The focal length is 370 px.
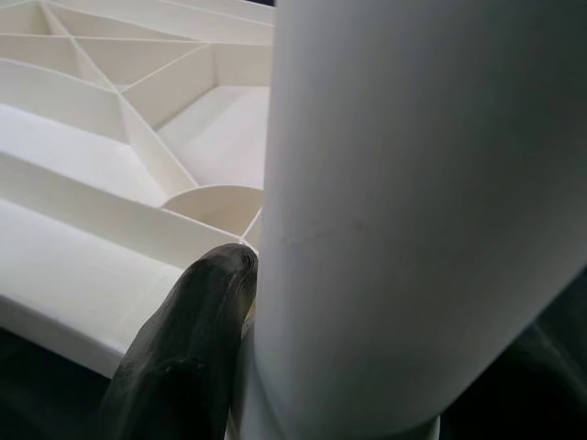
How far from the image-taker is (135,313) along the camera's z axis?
0.117m

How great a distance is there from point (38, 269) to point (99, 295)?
24 mm

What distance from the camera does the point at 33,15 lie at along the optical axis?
277mm

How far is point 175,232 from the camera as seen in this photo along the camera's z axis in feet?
0.423

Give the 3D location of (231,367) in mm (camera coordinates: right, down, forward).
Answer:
(-10, 25, 62)

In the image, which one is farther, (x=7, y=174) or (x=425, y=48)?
(x=7, y=174)

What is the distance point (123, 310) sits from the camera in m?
0.117

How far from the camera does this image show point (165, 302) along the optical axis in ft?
0.220

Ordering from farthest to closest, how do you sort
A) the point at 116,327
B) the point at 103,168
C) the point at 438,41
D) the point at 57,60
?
1. the point at 57,60
2. the point at 103,168
3. the point at 116,327
4. the point at 438,41

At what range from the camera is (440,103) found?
42 millimetres

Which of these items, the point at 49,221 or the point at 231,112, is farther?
the point at 231,112

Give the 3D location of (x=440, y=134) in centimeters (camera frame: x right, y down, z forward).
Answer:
(1.8, -1.0, 4.4)

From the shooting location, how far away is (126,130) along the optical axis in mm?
198

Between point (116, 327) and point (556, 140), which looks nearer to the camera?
point (556, 140)

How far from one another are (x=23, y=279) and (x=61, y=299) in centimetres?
1.6

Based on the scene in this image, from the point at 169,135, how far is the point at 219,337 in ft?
0.568

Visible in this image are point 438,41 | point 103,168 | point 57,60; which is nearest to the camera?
point 438,41

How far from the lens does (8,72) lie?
20.2 cm

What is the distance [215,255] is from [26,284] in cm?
8.2

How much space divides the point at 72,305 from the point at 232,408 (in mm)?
78

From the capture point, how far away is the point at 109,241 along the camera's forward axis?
13.7 cm

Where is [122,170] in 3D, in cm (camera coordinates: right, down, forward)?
(-8.2, -2.2, 17.7)
